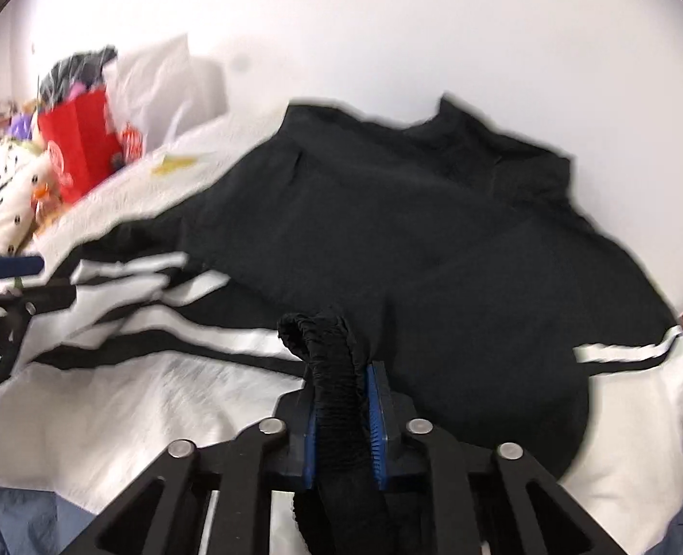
depth to point (396, 81) ... 39cm
nearer item, point (98, 347) vs point (549, 153) ... Point (98, 347)
depth reading for point (207, 360) ... 16cm
